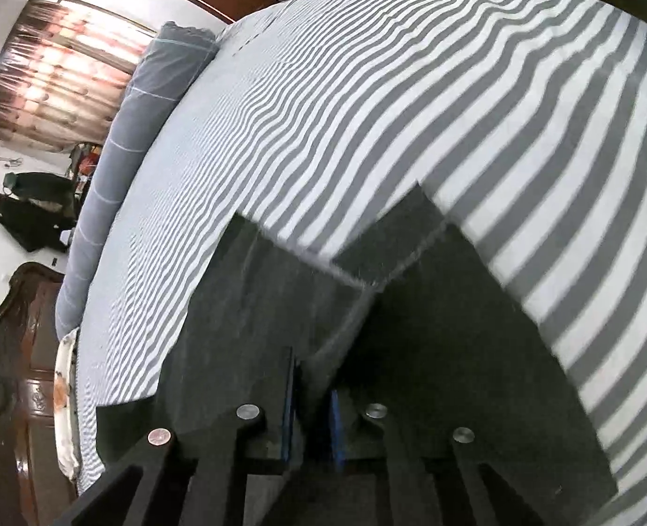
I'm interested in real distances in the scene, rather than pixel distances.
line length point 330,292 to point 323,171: 7.3 centimetres.
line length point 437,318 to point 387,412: 4.1 centimetres.
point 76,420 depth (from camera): 63.9 centimetres.
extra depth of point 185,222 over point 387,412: 20.6 centimetres.
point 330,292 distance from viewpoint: 13.4 centimetres.
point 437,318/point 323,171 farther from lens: Point 323,171.
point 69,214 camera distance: 165.1 centimetres.
